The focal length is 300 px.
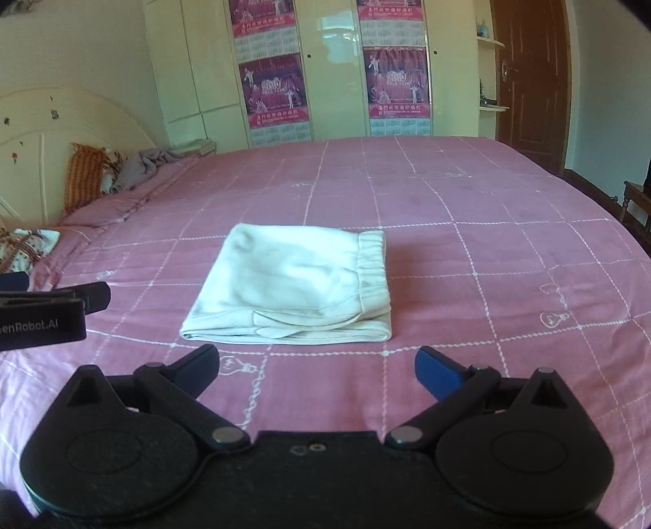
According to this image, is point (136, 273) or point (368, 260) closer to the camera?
point (368, 260)

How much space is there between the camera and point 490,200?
62.9 centimetres

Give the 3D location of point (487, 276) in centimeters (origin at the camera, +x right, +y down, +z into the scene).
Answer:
(26.9, -0.2, 43.7)

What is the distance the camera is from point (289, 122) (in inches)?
67.34

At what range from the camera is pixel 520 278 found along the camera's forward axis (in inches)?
16.61

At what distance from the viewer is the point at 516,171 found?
2.551 ft

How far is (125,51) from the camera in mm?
1149

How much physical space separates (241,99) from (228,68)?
23.0 cm

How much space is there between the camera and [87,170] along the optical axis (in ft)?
3.13

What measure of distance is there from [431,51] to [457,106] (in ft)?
1.28

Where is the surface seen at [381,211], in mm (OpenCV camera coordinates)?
(133, -141, 631)

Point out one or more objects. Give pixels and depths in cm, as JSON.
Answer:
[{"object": "folded cream fleece pants", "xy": [293, 285], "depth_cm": 41.7}, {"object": "pink grid-quilted bedspread", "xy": [468, 252], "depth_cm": 48.8}]

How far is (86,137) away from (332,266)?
1403 mm

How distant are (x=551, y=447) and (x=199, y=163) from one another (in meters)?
1.51

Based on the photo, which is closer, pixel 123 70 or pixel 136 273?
pixel 136 273

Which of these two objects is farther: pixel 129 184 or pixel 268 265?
pixel 129 184

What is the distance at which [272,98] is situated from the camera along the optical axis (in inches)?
63.80

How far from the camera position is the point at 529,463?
0.04 metres
